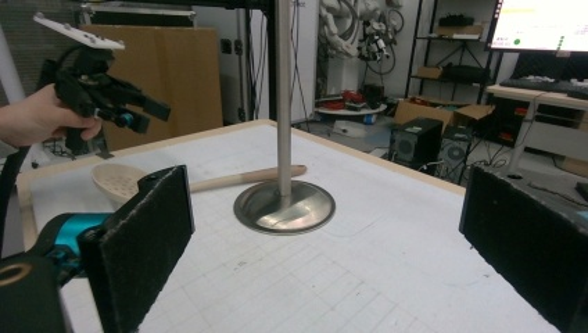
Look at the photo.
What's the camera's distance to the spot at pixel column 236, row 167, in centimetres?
Approx. 56.1 centimetres.

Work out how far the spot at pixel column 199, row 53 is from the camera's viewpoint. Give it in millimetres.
Approx. 2037 millimetres.

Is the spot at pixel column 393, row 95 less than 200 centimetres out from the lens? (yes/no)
No.

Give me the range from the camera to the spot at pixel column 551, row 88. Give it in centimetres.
Approx. 131.2 centimetres.

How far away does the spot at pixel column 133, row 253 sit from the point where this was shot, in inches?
Approx. 2.5 inches.

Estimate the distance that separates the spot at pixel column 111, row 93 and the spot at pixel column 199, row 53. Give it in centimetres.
Approx. 179.4 centimetres.

